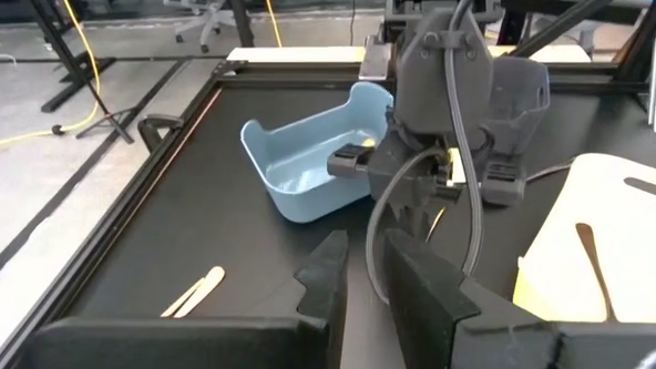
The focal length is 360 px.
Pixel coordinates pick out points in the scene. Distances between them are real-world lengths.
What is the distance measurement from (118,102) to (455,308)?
2.717 meters

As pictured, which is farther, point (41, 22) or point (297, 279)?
point (41, 22)

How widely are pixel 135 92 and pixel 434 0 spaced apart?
2578 millimetres

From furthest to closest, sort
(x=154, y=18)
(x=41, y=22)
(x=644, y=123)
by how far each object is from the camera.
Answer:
1. (x=154, y=18)
2. (x=41, y=22)
3. (x=644, y=123)

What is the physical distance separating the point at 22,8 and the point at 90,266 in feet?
14.329

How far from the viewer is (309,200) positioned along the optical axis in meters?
0.414

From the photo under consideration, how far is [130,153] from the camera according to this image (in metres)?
1.945

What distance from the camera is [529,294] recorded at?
1.019 feet

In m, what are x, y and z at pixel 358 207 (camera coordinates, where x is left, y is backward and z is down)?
(-0.039, -0.458, 0.030)

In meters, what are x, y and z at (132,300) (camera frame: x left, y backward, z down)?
(0.215, -0.393, 0.128)

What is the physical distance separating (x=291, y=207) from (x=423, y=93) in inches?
9.16

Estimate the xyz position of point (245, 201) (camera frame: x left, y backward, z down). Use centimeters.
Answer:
(11.1, -48.4, 2.2)

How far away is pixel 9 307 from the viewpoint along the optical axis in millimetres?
1342

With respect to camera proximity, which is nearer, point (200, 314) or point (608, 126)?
point (200, 314)

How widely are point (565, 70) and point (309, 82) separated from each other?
457mm

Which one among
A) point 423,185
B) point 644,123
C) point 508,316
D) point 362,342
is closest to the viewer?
point 508,316

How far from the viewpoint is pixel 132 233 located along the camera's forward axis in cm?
46.2

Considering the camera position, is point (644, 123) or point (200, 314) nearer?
point (200, 314)

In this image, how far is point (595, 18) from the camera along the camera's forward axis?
750 millimetres

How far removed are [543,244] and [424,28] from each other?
0.253m

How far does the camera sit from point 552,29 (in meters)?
0.547

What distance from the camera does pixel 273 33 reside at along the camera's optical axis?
2.879 metres

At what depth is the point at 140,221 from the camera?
475 mm
